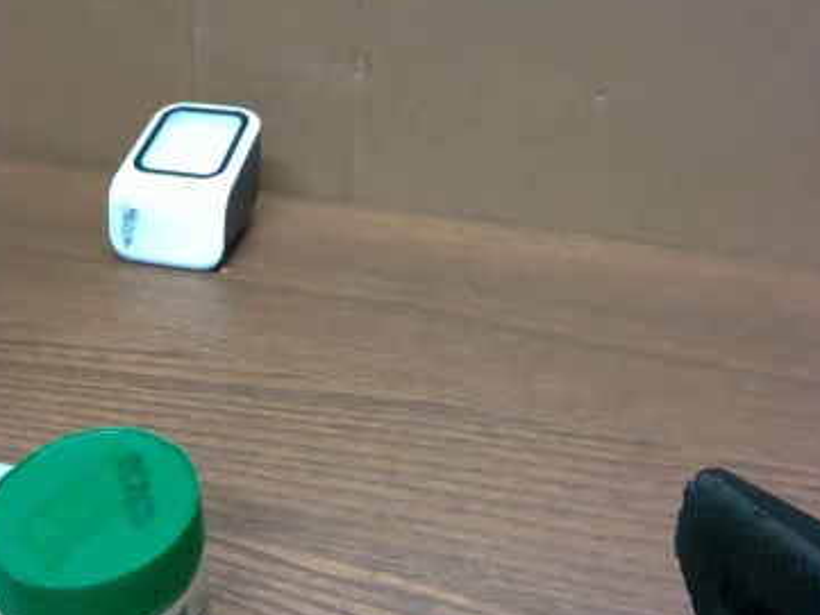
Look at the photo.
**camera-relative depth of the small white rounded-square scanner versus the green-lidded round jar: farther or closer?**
farther

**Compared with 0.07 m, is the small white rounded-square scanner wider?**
yes

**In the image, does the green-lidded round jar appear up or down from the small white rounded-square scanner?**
down

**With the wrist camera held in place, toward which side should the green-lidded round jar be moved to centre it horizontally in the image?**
right

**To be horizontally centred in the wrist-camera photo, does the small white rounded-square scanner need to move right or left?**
right

